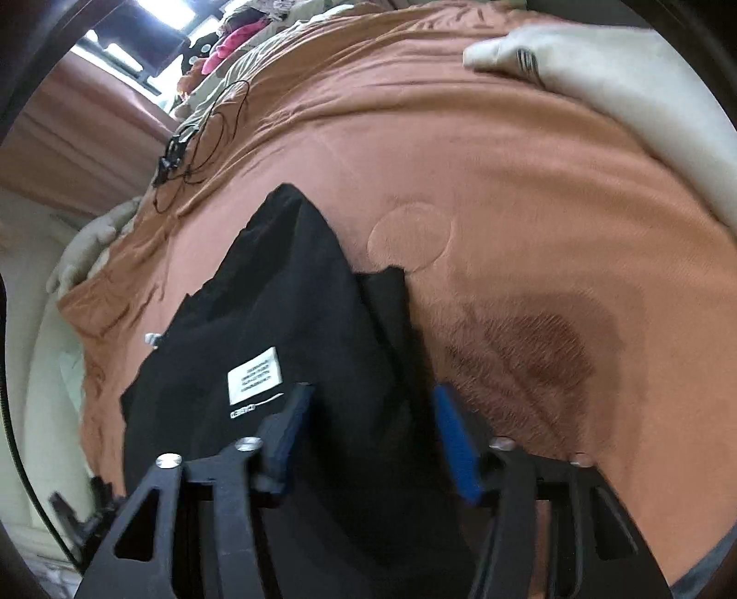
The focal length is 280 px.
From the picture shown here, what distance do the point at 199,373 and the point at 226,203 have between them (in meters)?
0.313

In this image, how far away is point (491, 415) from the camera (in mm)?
115

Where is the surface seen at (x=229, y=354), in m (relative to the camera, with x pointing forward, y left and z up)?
(0.159, 0.088, -0.023)

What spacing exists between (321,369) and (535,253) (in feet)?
0.395

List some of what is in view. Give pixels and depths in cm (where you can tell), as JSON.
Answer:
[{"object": "cream pillow", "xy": [622, 102]}, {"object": "white care label", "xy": [254, 376], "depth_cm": 13.9}, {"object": "garment", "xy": [286, 314], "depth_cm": 14.5}]

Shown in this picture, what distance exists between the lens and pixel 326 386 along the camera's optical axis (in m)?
0.120

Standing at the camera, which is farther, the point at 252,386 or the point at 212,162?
the point at 212,162

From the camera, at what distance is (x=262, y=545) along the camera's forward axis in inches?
1.58

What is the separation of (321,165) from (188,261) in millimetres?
280

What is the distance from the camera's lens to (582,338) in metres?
0.105

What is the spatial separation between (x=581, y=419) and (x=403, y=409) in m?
0.082

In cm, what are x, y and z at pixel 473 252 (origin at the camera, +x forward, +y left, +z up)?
(14.5, -5.4, 3.4)

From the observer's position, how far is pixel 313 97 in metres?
0.348

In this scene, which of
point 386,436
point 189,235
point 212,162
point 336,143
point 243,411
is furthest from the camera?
point 212,162

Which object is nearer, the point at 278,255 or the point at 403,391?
the point at 403,391

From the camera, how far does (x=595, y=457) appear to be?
0.085 m

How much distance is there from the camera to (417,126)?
0.666 ft

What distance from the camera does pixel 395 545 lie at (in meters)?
0.082
